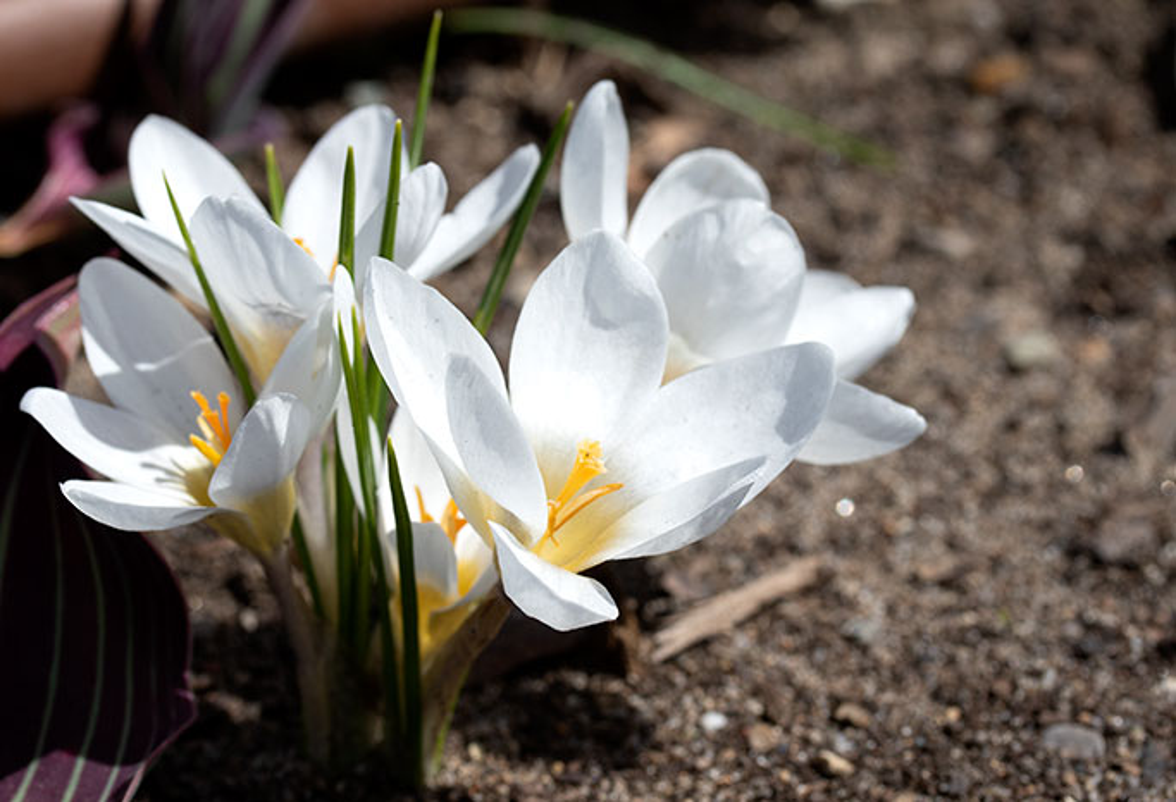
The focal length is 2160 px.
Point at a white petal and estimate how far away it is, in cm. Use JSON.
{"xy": [586, 348], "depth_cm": 25.9}
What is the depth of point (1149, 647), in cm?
34.6
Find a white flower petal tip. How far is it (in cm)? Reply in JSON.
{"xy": [596, 166], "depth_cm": 27.6}
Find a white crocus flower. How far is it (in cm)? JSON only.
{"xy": [588, 422], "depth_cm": 26.1}
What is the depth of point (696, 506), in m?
0.246
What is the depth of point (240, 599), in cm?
35.2
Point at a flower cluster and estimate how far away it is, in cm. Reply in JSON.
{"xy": [464, 441], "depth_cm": 24.3}
